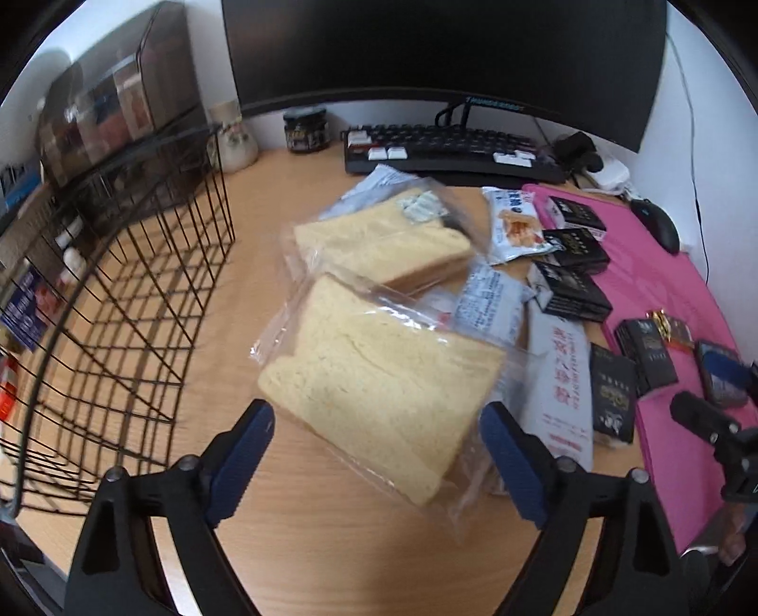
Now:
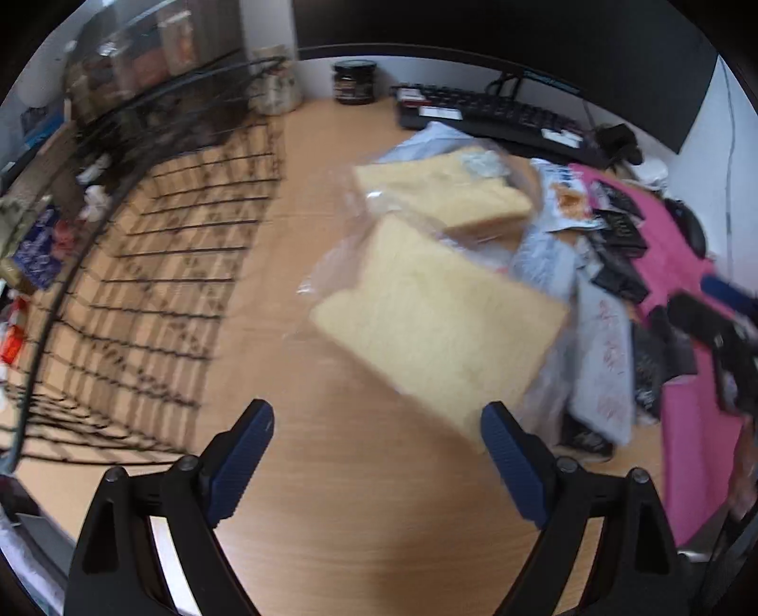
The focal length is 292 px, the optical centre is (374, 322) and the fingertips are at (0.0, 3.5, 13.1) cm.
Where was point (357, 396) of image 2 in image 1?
[304, 454]
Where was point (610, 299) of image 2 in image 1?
[567, 325]
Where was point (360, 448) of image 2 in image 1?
[313, 500]
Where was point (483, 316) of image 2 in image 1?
[412, 372]
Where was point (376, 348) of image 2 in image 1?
[314, 410]
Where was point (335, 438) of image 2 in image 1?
[287, 492]
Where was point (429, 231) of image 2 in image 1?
[360, 291]
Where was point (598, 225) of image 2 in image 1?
[551, 247]
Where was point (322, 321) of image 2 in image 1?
[266, 387]
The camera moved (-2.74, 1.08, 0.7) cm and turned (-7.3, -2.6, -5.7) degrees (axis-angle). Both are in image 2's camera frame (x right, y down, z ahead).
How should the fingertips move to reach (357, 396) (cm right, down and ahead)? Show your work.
Same point in image 1: (304, 454)
Lens distortion: too large to triangulate
Depth ~ 14.9 cm
Right of the camera = (x - centre x) * depth / focal length = (357 - 374) * 14.9 / 292 = -0.9 cm
Down from the camera = (y - centre y) * depth / focal length = (396 - 322) * 14.9 / 292 = 3.8 cm
Offset = (right, down, depth) - fingertips = (-0.9, 3.8, 14.9) - (0.0, 3.5, 13.1) = (-0.9, 0.3, 1.8) cm
Between the fingers? no
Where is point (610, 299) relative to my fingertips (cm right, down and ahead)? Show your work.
Same point in image 1: (567, 325)
Lens distortion: too large to triangulate
Depth ~ 16.4 cm
Right of the camera ~ 17.6 cm
Down from the camera ~ -1.7 cm
Offset = (right, down, depth) - fingertips = (17.6, -1.7, 16.4) - (0.0, 3.5, 13.1) = (17.6, -5.2, 3.3) cm
Between the fingers? no
